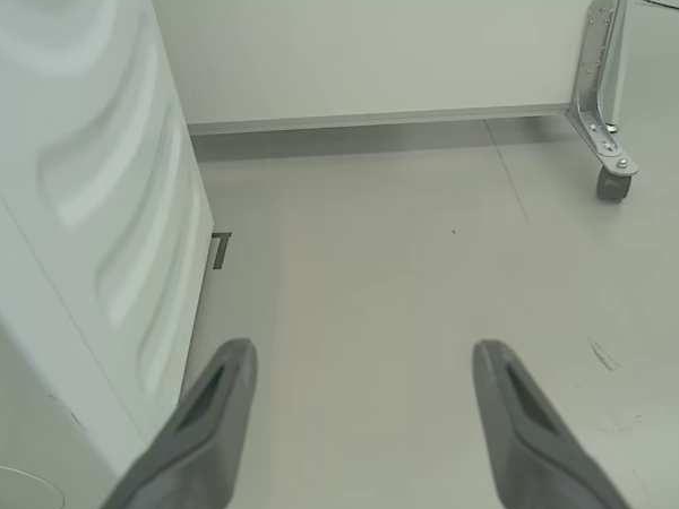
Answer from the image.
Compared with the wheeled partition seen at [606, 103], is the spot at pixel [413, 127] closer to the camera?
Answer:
No
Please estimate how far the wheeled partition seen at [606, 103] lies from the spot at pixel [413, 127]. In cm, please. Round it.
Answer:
32 centimetres
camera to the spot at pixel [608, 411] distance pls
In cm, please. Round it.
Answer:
55 centimetres
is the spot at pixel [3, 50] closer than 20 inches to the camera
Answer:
Yes
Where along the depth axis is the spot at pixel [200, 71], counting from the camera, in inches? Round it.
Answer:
34 inches
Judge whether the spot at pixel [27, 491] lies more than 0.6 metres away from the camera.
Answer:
No
